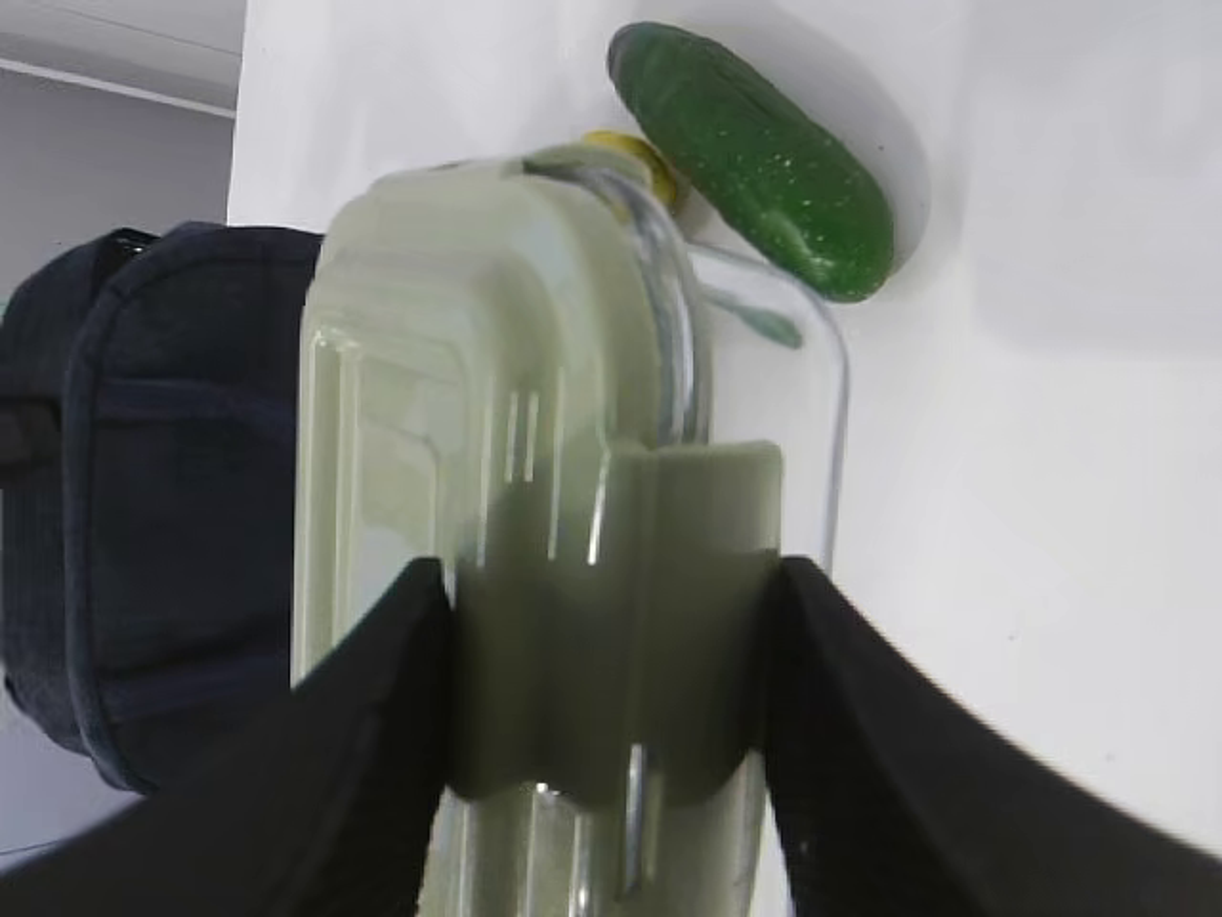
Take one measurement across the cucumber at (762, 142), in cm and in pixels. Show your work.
Real size: about 4.3 cm
Opposite edges: (710, 202), (795, 106)
Size in the image = sqrt((795 - 710)^2 + (202 - 106)^2) = 128 px
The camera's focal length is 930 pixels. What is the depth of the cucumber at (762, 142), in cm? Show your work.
Depth = focal length * real size / size in the image = 930 * 4.3 / 128 = 31.2 cm
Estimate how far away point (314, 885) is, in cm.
6.1
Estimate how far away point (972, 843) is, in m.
0.063
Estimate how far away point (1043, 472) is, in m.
0.275
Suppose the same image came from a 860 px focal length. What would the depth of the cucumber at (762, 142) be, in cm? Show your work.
Depth = focal length * real size / size in the image = 860 * 4.3 / 128 = 28.9 cm
